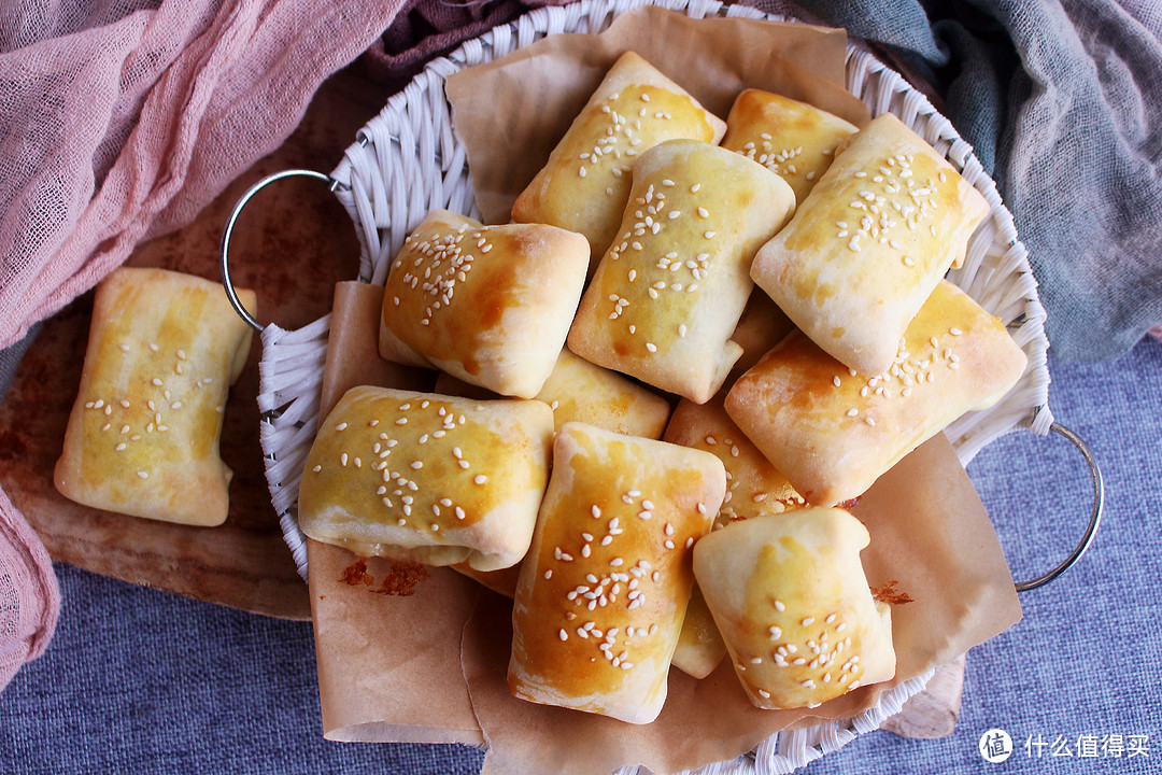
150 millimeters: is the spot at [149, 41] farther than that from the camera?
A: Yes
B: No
A
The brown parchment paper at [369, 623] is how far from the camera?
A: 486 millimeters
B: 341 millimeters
B
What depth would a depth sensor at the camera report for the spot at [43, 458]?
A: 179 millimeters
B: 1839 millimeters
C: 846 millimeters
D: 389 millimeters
D
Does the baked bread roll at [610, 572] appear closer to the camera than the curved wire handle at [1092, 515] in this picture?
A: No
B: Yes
B
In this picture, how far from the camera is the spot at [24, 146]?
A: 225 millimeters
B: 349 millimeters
B
